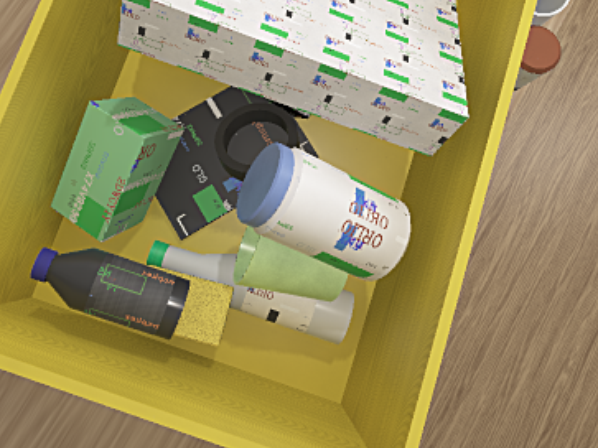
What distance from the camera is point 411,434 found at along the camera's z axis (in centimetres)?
41.6

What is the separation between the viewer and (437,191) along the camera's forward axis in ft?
1.702

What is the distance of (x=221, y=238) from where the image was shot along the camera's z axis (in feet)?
2.040

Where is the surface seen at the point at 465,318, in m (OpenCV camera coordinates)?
(0.481, 0.269, 1.586)

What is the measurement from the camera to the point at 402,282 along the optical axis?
0.539 meters

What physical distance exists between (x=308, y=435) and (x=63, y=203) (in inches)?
13.09

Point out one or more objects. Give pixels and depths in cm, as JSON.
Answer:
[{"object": "box", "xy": [116, 165], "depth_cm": 49.8}]

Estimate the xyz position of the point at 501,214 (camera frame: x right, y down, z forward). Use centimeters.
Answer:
(60.7, -3.4, 161.2)

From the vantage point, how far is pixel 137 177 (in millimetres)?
516

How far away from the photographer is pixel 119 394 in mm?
397

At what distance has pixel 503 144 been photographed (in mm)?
1624

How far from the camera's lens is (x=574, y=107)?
1.653 m
